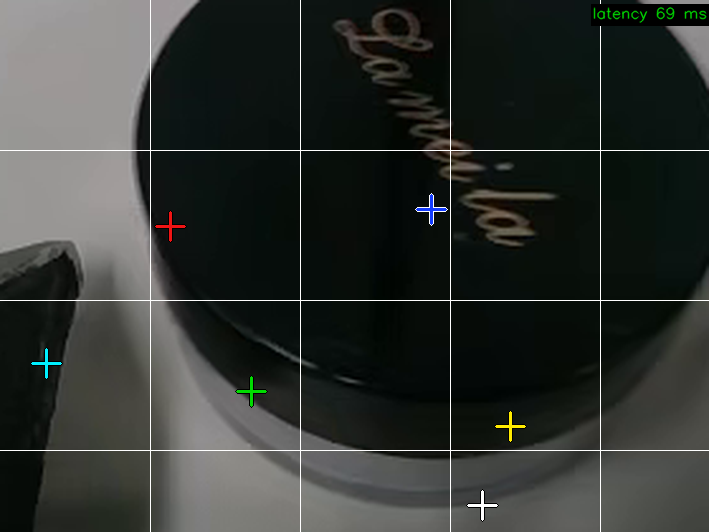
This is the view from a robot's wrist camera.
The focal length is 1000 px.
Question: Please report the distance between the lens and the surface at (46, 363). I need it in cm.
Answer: 8.8

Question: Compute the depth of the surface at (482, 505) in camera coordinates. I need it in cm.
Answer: 10.2

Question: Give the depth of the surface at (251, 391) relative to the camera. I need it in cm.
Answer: 8.7

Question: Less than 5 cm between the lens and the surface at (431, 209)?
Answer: no

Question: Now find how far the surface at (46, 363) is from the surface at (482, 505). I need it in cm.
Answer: 4.5

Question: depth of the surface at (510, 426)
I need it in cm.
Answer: 8.3

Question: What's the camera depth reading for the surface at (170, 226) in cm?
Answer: 8.0

